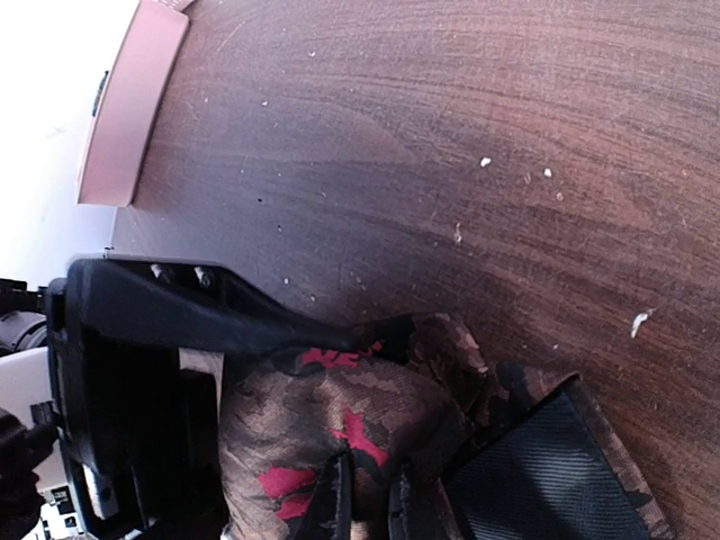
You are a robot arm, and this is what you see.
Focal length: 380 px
How far off is the point at (230,295) from whoever took this picture?
A: 69 mm
B: 122 mm
C: 214 mm
D: 39 mm
-> B
How far off is the point at (464,480) from whoever took this picture?
A: 170 mm
B: 40 mm
C: 65 mm
D: 105 mm
-> D
How far off is the point at (336,289) from whoever took this picture?
A: 85 mm
B: 157 mm
C: 25 mm
D: 46 mm
-> B
